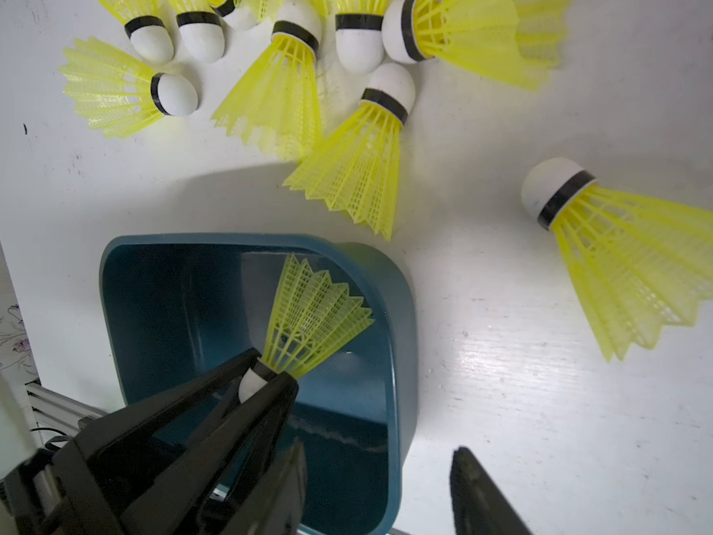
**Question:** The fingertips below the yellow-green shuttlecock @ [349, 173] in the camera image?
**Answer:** yes

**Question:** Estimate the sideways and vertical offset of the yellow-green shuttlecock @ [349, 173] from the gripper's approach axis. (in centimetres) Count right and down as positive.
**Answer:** -1, -6

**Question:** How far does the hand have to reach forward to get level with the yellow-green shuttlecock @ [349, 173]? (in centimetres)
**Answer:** 9

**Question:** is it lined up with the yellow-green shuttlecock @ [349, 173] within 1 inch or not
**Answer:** no

